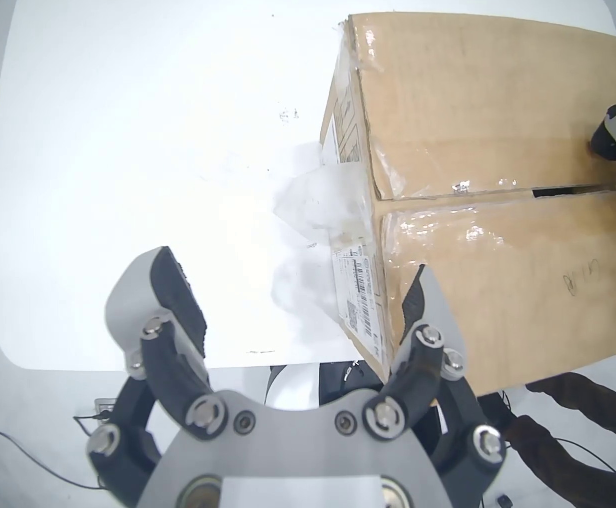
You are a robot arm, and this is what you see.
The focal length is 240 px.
viewer distance to the box at [487, 154]: 14.6 centimeters
farther item, the white label at [362, 294] vs pixel [290, 154]: pixel [290, 154]
pixel [138, 226] depth estimate: 28.4 centimeters
